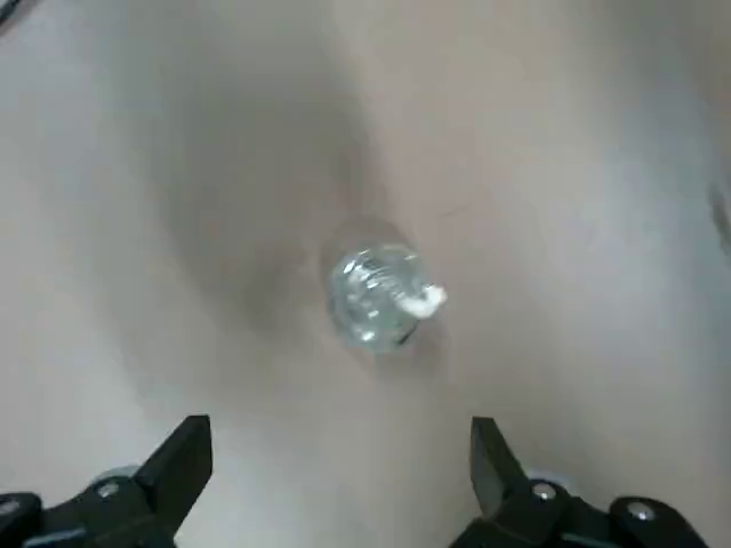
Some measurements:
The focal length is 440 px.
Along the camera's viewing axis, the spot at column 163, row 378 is 32 cm out.
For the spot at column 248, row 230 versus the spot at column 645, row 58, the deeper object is the spot at column 645, row 58.
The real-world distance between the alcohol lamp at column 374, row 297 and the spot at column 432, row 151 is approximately 13 cm.
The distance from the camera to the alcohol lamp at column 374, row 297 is 36 cm.
